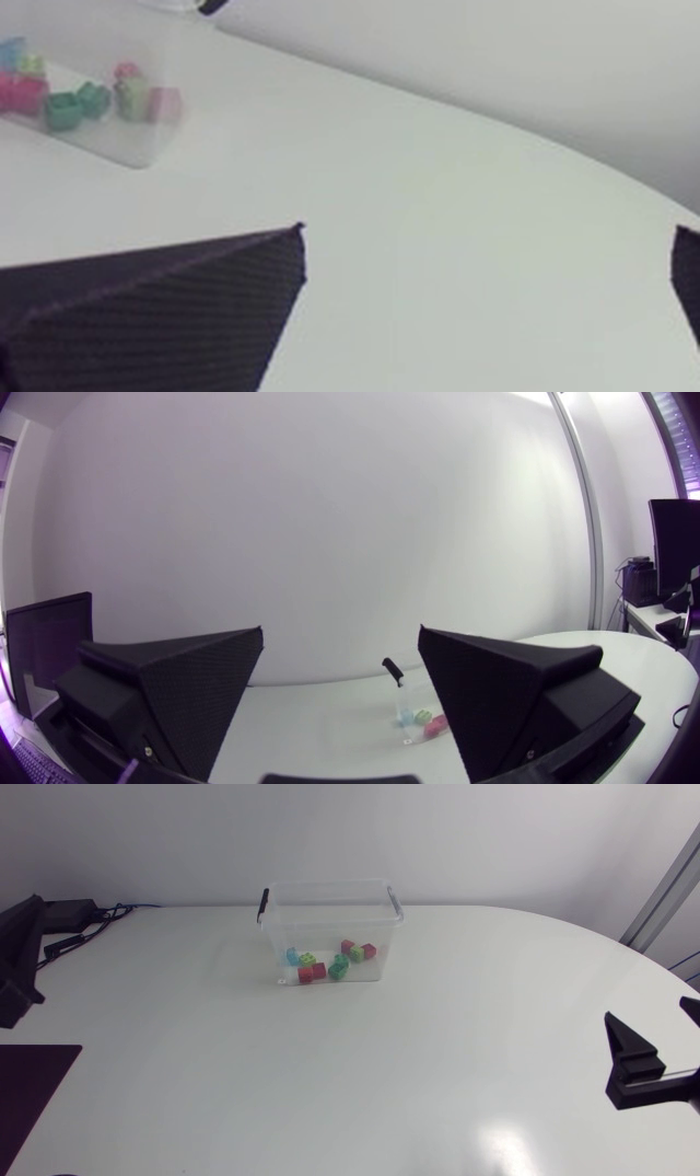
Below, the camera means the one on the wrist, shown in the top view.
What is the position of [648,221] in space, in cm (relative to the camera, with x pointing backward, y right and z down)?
(-67.3, 35.8, 4.0)

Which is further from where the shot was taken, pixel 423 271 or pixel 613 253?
pixel 613 253

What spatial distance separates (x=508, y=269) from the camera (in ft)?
1.77

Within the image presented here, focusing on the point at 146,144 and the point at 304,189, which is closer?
the point at 146,144

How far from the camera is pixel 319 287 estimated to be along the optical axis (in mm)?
466

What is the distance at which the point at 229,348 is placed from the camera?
0.289 feet

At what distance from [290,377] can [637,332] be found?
0.31 m

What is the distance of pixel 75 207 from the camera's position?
462 mm

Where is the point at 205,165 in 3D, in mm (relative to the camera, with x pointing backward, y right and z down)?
(-563, -138, -25)

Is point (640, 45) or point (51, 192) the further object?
point (640, 45)

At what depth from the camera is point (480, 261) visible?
1.773 ft

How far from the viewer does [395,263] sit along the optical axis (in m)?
0.51

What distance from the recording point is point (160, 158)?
1.810 ft

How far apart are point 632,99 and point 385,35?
1.212ft

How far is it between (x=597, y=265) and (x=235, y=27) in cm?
59.3

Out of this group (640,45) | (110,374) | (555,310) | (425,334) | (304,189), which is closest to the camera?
(110,374)

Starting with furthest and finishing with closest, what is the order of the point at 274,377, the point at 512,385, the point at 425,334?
the point at 425,334 > the point at 512,385 > the point at 274,377

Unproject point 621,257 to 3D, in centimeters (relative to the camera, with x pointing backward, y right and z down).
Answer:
(-59.4, 28.3, 7.4)

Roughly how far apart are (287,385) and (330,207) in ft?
0.69

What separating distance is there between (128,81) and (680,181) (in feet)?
2.60

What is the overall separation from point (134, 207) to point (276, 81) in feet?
1.06

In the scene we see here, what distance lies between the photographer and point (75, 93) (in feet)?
1.61

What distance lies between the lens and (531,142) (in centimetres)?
78.9
